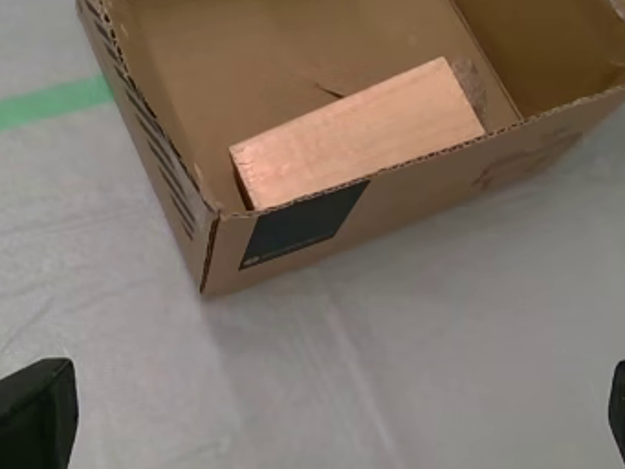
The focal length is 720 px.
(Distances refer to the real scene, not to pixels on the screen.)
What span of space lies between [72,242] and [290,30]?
0.187m

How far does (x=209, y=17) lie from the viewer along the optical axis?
439mm

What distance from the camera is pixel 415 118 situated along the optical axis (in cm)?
37.3

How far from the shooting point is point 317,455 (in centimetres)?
35.6

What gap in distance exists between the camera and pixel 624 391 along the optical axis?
0.343 ft

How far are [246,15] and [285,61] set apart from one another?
39mm

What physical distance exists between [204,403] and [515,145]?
20.1 centimetres

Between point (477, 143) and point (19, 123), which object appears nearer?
point (477, 143)

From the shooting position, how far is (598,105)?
0.364m

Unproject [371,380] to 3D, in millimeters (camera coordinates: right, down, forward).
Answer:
(30, 77, 376)

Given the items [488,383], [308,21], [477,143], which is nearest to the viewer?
[477,143]

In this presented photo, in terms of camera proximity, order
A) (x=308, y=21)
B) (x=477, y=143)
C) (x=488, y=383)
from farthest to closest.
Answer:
1. (x=308, y=21)
2. (x=488, y=383)
3. (x=477, y=143)

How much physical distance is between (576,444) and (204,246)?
229mm

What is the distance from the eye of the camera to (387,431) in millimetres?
367

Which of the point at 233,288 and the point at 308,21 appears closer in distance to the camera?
the point at 233,288

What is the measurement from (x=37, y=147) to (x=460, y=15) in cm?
27.7

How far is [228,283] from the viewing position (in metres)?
0.360

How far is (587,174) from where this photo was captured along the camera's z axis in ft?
1.493

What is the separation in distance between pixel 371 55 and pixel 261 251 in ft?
0.579

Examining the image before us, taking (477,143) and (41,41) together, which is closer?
(477,143)

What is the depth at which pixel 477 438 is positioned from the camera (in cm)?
37.6

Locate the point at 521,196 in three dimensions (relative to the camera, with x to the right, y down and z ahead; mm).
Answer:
(124, -22, 439)

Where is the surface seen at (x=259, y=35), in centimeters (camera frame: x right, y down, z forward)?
(-3.3, -12.0, 44.1)
